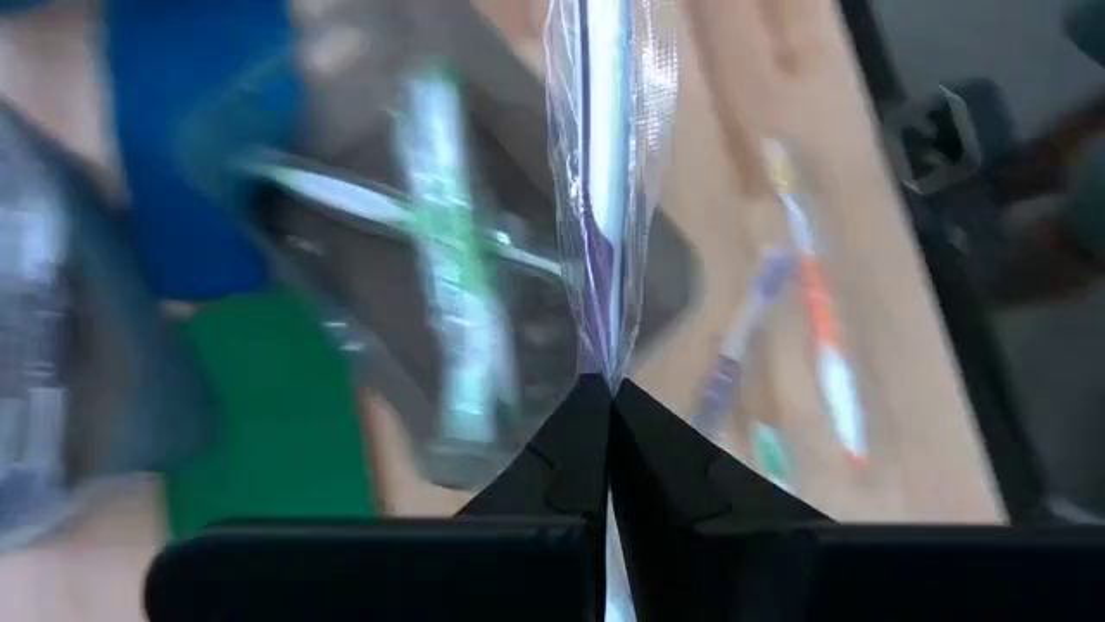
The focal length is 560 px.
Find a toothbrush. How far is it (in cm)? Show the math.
Pixel: (834, 370)
Edges: (777, 142), (858, 466)
Apparent size = sqrt((858 - 777)^2 + (466 - 142)^2) = 334 px
Physical size ≈ 18.8 cm
Distance from the camera = focal length * physical size / apparent size = 560 * 18.8 / 334 = 31.5 cm
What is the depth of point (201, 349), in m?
0.29
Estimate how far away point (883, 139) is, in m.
0.33
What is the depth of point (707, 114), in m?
0.33
